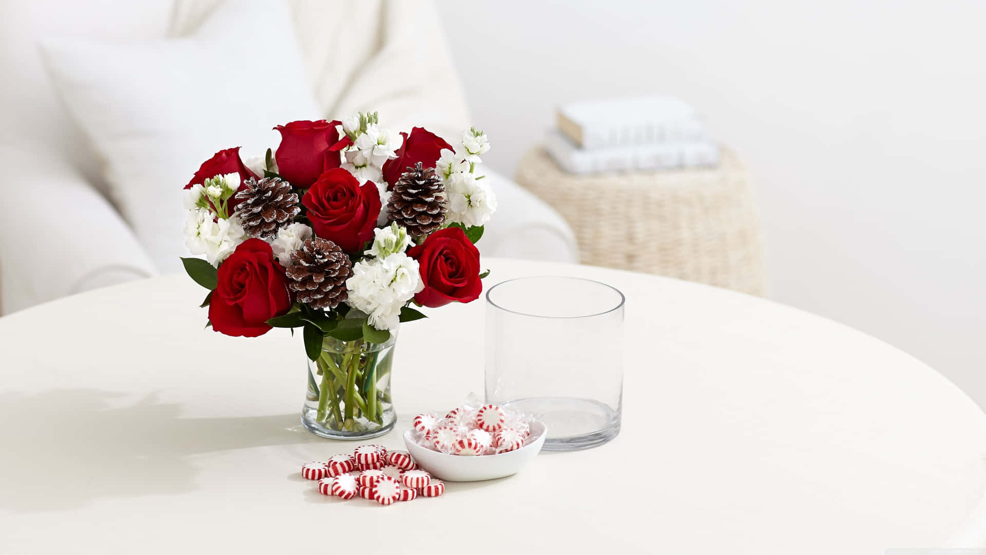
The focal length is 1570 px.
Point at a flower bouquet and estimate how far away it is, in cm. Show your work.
Location: (338, 249)
Opposite edges: (259, 335), (474, 127)
Apparent size = √((474 - 259)² + (335 - 127)²) = 299 px
Actual size ≈ 24.1 cm
Depth = focal length × actual size / apparent size = 1570 × 24.1 / 299 = 126.5 cm
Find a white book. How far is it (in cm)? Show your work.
Location: (631, 155)
Opposite edges: (548, 153), (718, 157)
Apparent size = √((718 - 548)² + (157 - 153)²) = 170 px
Actual size ≈ 29.0 cm
Depth = focal length × actual size / apparent size = 1570 × 29.0 / 170 = 267.8 cm
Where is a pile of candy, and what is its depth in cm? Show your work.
Location: (373, 476)
Opposite edges: (302, 470), (443, 484)
Apparent size = √((443 - 302)² + (484 - 470)²) = 142 px
Actual size ≈ 11.4 cm
Depth = focal length × actual size / apparent size = 1570 × 11.4 / 142 = 126.0 cm
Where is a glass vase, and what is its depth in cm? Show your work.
Location: (557, 356)
Opposite edges: (528, 277), (592, 445)
Apparent size = √((592 - 528)² + (445 - 277)²) = 180 px
Actual size ≈ 15.2 cm
Depth = focal length × actual size / apparent size = 1570 × 15.2 / 180 = 132.6 cm
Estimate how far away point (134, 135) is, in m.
2.181
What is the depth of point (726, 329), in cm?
160.4
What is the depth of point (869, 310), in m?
3.227
